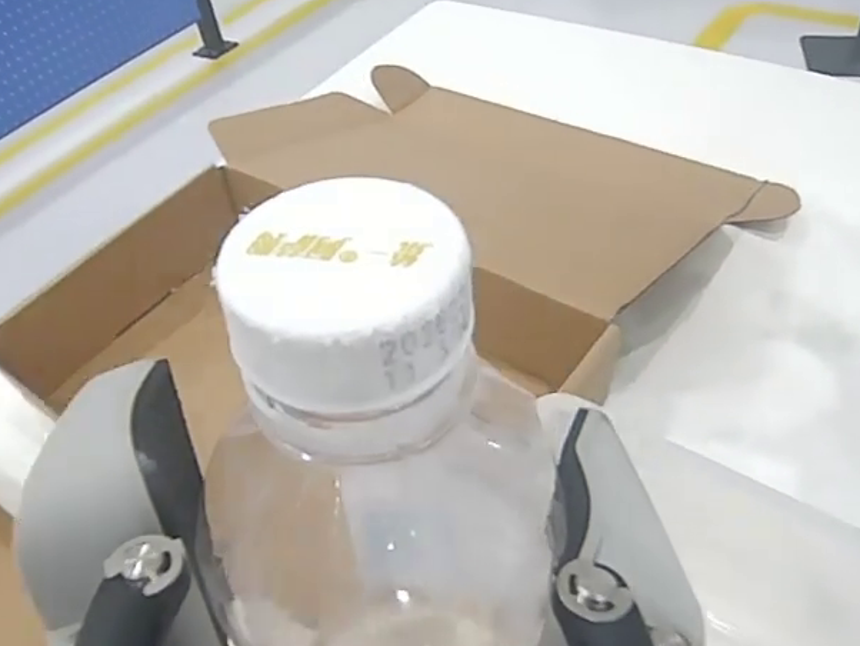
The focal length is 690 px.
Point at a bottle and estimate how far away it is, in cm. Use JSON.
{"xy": [377, 499], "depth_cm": 9.8}
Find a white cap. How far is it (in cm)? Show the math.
Location: (346, 279)
Endpoints: (222, 305), (470, 287)
Span in pixels = √((470 − 222)² + (305 − 287)²) = 249 px
True span ≈ 3.1 cm
Distance = focal length × true span / span in pixels = 690 × 3.1 / 249 = 8.6 cm
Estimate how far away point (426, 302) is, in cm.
8.1
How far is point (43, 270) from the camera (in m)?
1.882
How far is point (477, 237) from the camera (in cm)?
42.5
